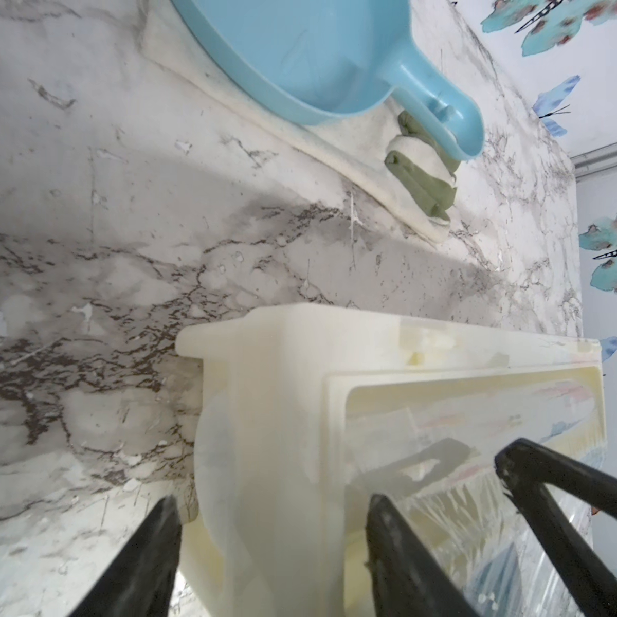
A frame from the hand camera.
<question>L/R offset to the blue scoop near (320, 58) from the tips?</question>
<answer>1.2 in right</answer>
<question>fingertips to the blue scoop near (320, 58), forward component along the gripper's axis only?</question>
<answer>6.6 in</answer>
